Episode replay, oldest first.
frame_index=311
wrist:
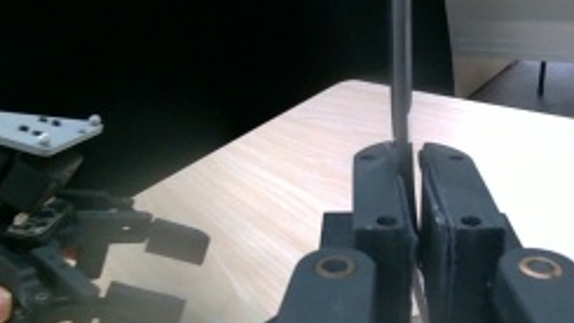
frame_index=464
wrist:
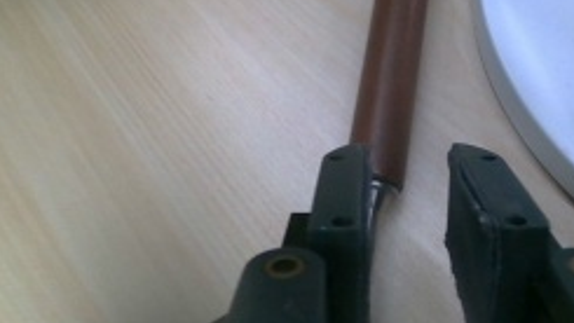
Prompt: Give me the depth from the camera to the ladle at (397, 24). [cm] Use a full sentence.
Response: The range from the camera to the ladle at (397, 24) is 15.4 cm.

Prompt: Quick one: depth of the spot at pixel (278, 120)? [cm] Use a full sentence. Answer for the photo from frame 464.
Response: From the lens, the spot at pixel (278, 120) is about 16.5 cm away.

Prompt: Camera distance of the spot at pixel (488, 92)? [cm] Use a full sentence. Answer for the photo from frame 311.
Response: Measured from the camera, the spot at pixel (488, 92) is 199.8 cm away.

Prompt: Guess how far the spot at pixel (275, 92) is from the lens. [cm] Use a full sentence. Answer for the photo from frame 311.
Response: The distance between the lens and the spot at pixel (275, 92) is 167.1 cm.

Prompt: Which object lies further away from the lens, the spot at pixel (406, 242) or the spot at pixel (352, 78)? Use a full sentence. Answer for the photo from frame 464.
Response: Given the spot at pixel (406, 242) and the spot at pixel (352, 78), the farther one from the lens is the spot at pixel (352, 78).

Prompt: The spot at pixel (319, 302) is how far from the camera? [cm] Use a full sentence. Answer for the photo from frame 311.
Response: The range from the camera to the spot at pixel (319, 302) is 6.2 cm.

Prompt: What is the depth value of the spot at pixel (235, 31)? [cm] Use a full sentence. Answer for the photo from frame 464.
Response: The photo places the spot at pixel (235, 31) at a depth of 18.2 cm.

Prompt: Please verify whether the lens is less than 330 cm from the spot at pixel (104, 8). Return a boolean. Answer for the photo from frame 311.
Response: True

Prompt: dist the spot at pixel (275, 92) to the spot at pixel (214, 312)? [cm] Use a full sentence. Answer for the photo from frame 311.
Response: The segment joining the spot at pixel (275, 92) and the spot at pixel (214, 312) has a length of 131.1 cm.

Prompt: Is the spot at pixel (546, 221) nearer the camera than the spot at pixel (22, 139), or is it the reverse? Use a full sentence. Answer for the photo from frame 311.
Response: Checking the spot at pixel (546, 221) against the spot at pixel (22, 139), the one with less depth is the spot at pixel (22, 139).

